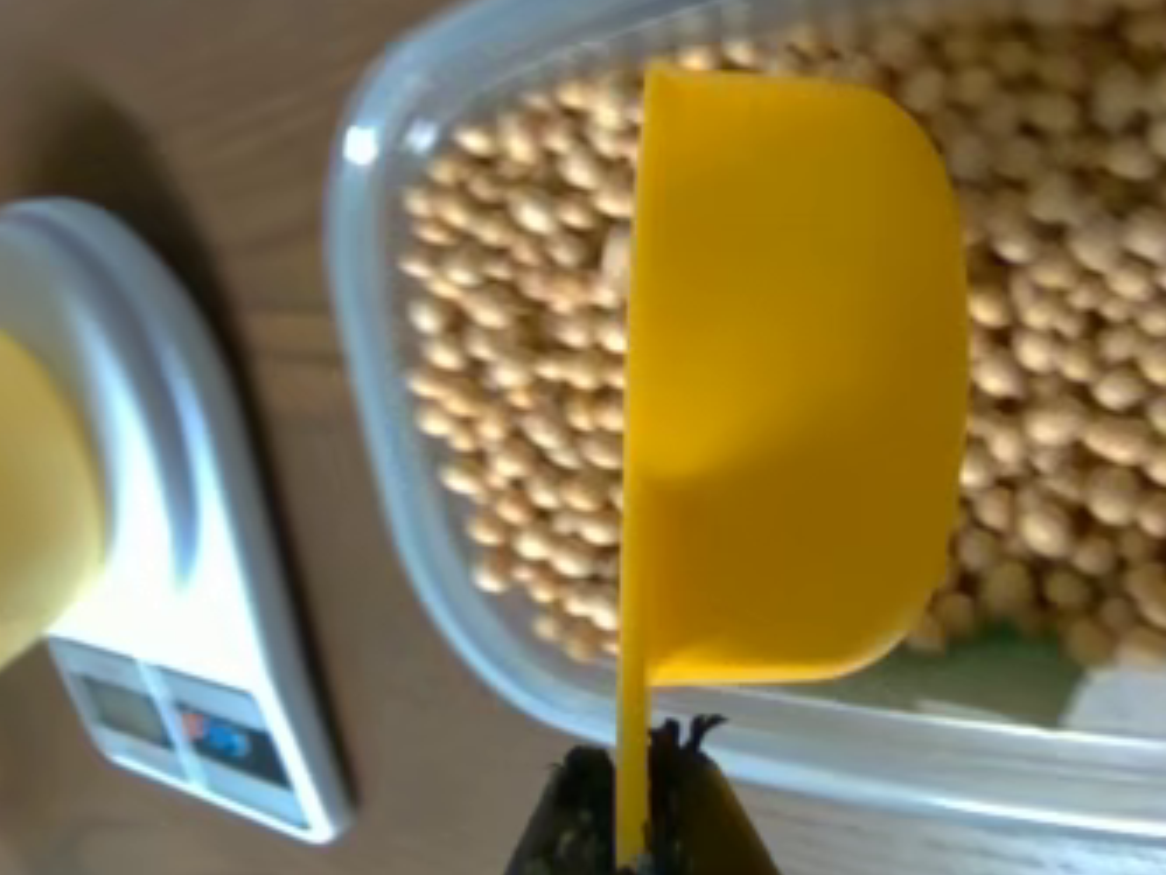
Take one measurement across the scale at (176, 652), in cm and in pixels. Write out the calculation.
Physical size ≈ 22.2 cm
Opposite edges: (26, 200), (249, 816)
Apparent size = √((249 − 26)² + (816 − 200)²) = 655 px
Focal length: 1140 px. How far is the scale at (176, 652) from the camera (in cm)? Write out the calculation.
Distance = focal length × physical size / apparent size = 1140 × 22.2 / 655 = 38.6 cm
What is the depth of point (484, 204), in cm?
18.4
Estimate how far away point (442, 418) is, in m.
0.20
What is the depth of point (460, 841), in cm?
35.3
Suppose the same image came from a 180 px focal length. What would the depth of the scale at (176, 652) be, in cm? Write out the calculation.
Distance = focal length × physical size / apparent size = 180 × 22.2 / 655 = 6.1 cm
